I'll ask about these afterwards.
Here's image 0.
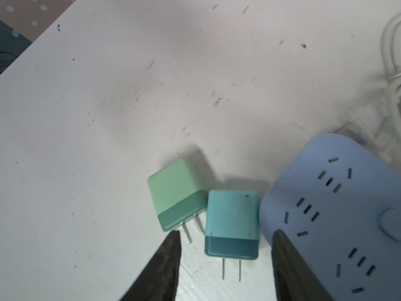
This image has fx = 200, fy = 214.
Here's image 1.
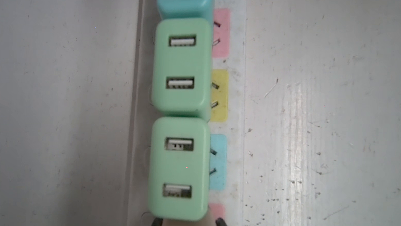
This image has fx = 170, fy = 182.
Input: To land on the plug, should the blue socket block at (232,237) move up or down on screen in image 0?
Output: Up
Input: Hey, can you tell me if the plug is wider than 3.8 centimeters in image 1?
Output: Nope
